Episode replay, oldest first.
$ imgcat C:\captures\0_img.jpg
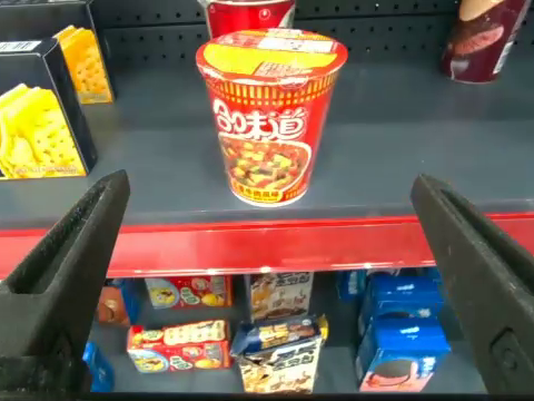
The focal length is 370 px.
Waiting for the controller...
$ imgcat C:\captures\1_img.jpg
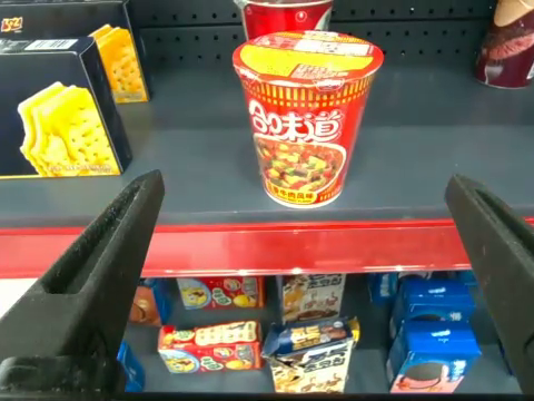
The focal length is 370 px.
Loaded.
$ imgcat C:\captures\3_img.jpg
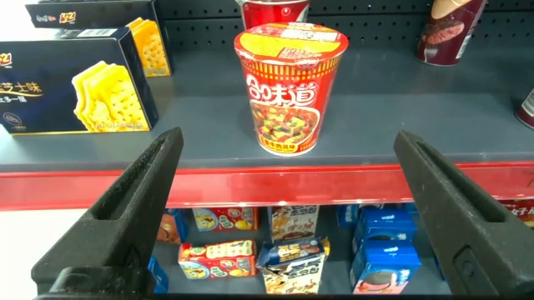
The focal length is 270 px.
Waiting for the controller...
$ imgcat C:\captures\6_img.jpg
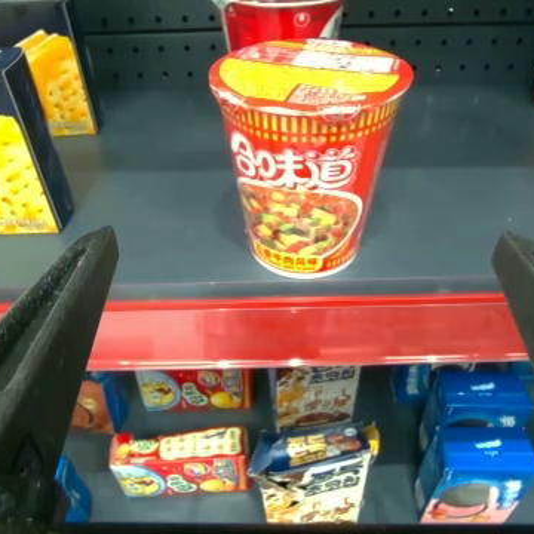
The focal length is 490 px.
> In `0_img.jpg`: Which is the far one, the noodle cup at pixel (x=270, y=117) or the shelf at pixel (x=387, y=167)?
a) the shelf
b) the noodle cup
a) the shelf
